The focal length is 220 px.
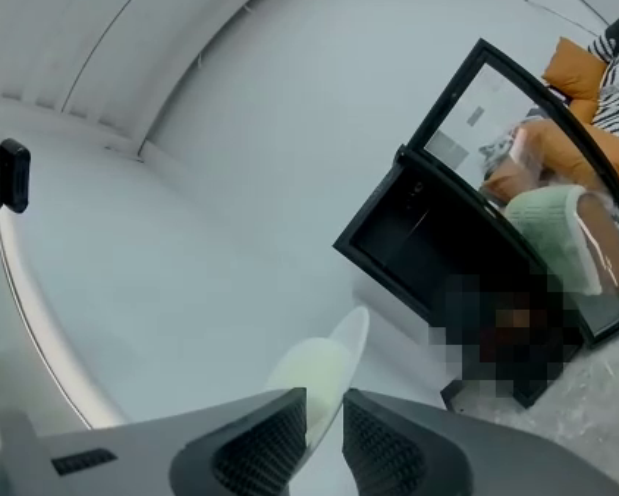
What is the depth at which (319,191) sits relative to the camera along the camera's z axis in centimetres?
115.4

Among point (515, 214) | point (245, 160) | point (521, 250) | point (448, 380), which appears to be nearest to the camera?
point (521, 250)

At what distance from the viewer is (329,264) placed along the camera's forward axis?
1.14m

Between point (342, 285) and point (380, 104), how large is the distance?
980 millimetres

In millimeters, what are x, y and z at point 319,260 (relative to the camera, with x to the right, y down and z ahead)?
(49, 64, 1156)

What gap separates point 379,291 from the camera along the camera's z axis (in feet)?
3.52

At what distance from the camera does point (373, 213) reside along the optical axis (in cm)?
65.8

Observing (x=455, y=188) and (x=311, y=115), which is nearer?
(x=455, y=188)

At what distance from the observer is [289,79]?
1.19 metres

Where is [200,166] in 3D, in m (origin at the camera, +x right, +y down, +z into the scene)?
(-0.697, -0.535, 1.350)

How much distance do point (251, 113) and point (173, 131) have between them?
2.097ft

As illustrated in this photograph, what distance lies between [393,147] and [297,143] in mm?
506

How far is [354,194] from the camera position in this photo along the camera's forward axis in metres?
1.11

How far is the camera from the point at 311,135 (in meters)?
1.16

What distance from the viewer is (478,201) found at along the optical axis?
1.727 feet

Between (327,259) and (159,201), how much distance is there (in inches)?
37.47

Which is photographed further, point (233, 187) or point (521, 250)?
point (233, 187)

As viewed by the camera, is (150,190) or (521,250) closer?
(521,250)

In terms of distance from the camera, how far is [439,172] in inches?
21.44

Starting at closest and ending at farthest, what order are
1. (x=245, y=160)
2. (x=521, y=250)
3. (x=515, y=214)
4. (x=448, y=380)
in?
1. (x=521, y=250)
2. (x=515, y=214)
3. (x=448, y=380)
4. (x=245, y=160)

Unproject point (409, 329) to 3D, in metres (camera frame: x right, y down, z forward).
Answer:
(0.523, 0.413, 1.026)

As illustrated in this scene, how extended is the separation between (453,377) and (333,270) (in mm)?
900

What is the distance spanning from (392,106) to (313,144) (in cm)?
46.5
